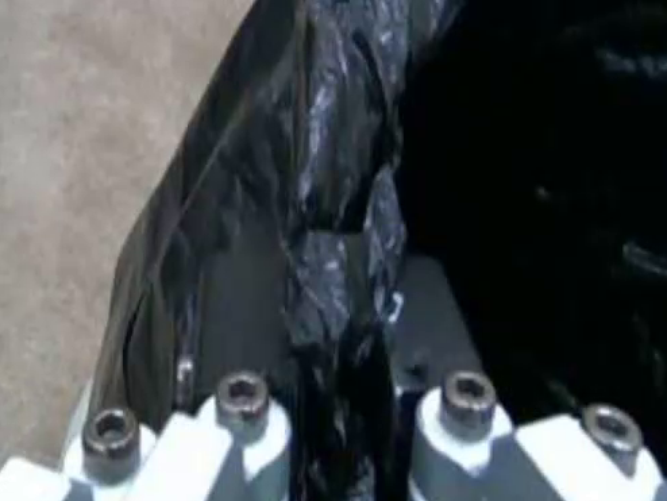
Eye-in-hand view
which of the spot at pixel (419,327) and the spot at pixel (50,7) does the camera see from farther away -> spot at pixel (50,7)
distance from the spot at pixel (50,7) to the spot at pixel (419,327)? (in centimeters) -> 72.6
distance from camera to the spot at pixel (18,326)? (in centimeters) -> 50.7
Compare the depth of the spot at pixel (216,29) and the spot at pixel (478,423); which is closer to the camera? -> spot at pixel (478,423)
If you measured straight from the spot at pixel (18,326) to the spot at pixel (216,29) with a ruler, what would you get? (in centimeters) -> 40.0
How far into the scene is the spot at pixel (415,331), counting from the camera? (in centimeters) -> 10.5
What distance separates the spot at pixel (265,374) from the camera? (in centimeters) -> 9.4
